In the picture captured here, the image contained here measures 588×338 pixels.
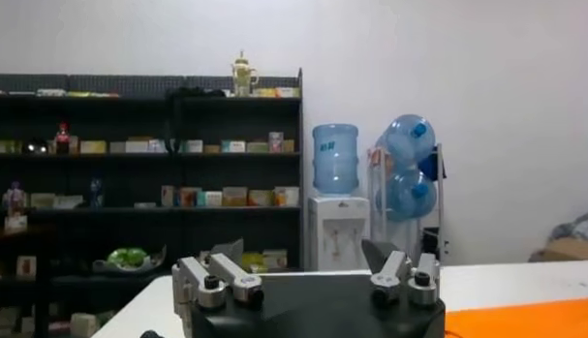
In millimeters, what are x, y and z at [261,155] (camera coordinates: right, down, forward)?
(-194, -78, 1865)

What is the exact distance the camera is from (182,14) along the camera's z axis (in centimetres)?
204.6

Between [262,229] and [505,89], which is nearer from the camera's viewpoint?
[262,229]

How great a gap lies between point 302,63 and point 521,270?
172.1cm

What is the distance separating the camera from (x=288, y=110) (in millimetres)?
2002

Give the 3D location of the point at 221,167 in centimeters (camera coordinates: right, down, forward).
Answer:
(-46.5, -1.2, 203.4)

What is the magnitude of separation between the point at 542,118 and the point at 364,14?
1.431m

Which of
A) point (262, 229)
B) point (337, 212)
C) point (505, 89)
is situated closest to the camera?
point (337, 212)

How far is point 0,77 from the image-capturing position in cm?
193.1

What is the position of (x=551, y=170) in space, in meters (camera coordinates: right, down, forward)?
(1.783, 0.014, 2.223)

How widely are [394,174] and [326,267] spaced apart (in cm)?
65.7

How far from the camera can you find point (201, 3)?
205.6 centimetres

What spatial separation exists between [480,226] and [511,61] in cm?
115.2

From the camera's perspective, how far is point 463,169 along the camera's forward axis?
2172 mm

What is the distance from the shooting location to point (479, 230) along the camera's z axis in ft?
7.113

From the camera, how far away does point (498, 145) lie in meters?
2.197

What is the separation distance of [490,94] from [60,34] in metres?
2.851

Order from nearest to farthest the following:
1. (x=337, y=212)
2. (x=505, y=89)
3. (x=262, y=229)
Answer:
(x=337, y=212), (x=262, y=229), (x=505, y=89)

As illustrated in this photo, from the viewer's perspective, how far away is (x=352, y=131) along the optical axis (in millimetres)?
1837

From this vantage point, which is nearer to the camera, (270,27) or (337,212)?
(337,212)

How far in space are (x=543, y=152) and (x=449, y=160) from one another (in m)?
0.683

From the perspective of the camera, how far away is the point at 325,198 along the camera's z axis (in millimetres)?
1796

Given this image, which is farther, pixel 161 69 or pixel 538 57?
pixel 538 57
